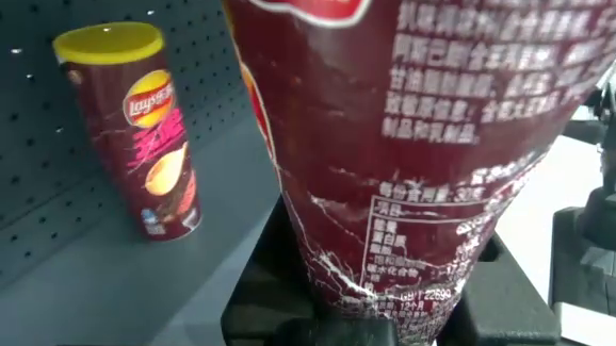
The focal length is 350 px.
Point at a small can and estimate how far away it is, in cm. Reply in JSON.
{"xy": [134, 136], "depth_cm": 28.2}
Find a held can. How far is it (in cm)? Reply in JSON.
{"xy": [427, 159], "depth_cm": 4.5}
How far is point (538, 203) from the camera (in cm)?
57.7
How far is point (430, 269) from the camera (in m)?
0.061
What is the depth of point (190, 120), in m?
0.467
